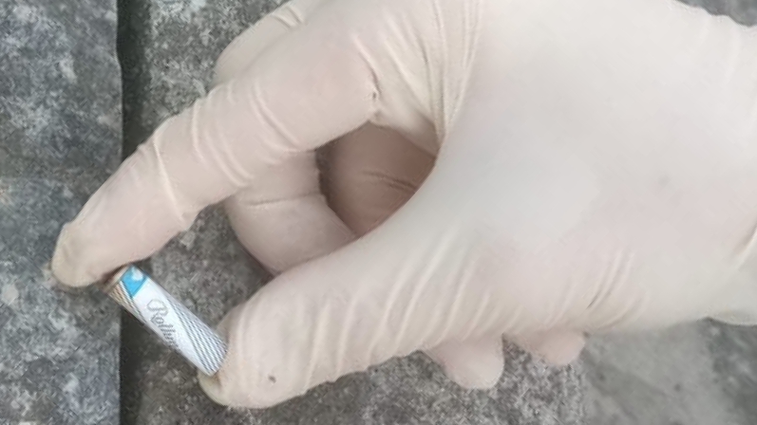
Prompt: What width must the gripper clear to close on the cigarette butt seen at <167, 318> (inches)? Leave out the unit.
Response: 0.3

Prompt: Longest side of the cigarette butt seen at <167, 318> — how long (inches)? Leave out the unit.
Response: 1.1

